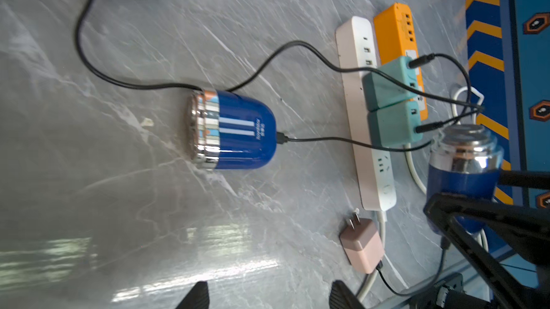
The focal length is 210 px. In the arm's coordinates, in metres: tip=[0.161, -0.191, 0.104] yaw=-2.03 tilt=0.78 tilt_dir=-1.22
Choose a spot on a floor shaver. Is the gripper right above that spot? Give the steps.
Floor shaver: pixel (234, 130)
Going straight down, the gripper lands at: (209, 247)
Offset right in the picture ≈ 0.006 m
Offset up in the picture ≈ 0.083 m
Picture right, in the arm's axes = (cos(yaw), sin(yaw)) = (cos(-2.03), sin(-2.03)) = (-0.443, -0.896)
Picture up, in the arm's axes = (-sin(yaw), cos(yaw)) = (0.896, -0.443)
Move = offset right · picture right + offset up · picture up = 0.006 · (-0.443, -0.896) + 0.083 · (0.896, -0.443) = (0.072, -0.042) m
New position = tip + move = (0.161, -0.191) + (0.072, -0.042) = (0.233, -0.233) m
Length of the move = √(0.072² + (-0.042)²) = 0.083 m
Lined up (within 0.02 m)? 0.083 ≥ 0.02, so no
